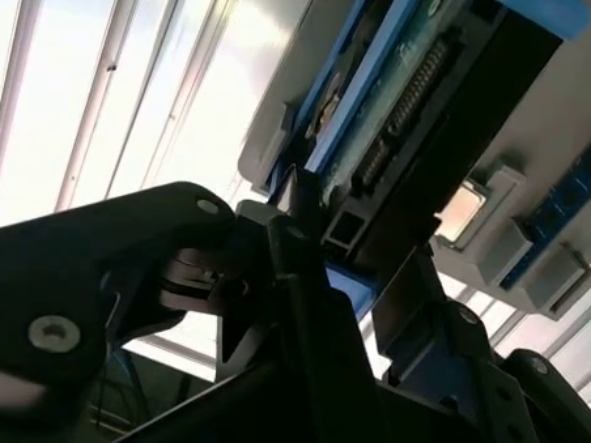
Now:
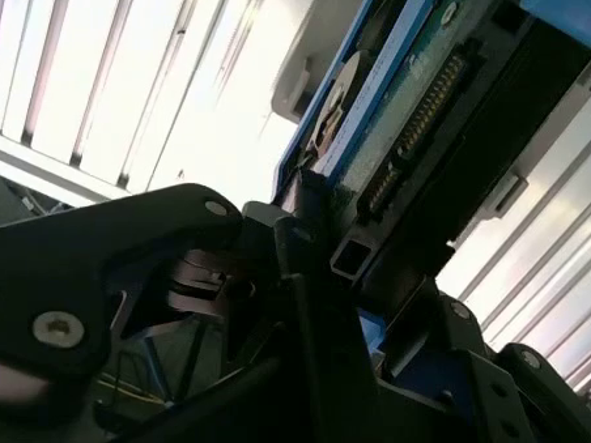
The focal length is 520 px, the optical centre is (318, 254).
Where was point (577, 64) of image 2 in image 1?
on the gripper
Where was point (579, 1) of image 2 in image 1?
moved
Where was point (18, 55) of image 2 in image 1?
out of view
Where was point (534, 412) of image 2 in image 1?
on the gripper
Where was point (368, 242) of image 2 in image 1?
moved
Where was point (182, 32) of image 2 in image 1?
[113, 68]
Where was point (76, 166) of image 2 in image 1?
out of view
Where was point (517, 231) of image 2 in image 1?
[573, 327]
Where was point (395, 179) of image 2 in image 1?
moved
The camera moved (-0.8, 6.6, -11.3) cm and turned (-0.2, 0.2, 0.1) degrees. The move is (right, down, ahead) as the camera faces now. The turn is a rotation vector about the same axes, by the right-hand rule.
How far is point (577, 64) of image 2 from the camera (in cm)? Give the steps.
Match in image 1: it moves with the camera, so can't triangulate
Estimated depth: about 9.4 cm
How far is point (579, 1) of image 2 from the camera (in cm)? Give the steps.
Match in image 1: it moved, so can't triangulate
Estimated depth: about 8.6 cm
